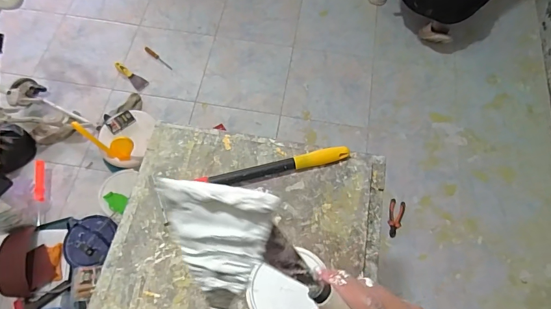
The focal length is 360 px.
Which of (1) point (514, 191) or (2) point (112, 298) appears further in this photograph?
(1) point (514, 191)

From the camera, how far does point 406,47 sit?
190.7 centimetres

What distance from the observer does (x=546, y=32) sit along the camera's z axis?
1.914 metres

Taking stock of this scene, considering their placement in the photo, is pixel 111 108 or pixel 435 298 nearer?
pixel 435 298

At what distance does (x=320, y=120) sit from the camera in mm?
1713

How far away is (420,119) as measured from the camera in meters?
1.724

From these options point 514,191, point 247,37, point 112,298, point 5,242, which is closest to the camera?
point 112,298

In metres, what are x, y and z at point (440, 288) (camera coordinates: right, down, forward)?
(0.639, 0.518, 1.401)

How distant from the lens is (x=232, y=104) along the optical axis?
1.771 meters

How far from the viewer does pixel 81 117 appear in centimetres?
164.8

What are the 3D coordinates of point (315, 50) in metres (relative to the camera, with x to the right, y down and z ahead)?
(0.201, -0.525, 1.827)

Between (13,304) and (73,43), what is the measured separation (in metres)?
1.343

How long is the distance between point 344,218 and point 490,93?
1.547m

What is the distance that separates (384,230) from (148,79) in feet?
4.375

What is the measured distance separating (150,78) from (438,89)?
4.718ft

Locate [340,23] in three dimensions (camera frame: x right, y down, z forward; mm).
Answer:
(376, -762, 2112)

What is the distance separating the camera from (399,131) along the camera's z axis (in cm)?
170.3

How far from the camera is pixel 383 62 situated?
1.863 meters

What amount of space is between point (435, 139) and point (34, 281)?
5.699 ft

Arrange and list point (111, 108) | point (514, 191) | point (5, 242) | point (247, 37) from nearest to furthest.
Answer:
point (5, 242), point (514, 191), point (111, 108), point (247, 37)

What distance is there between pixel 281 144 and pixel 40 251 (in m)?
1.169

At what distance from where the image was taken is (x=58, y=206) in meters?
1.529

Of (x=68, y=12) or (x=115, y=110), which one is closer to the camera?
(x=115, y=110)
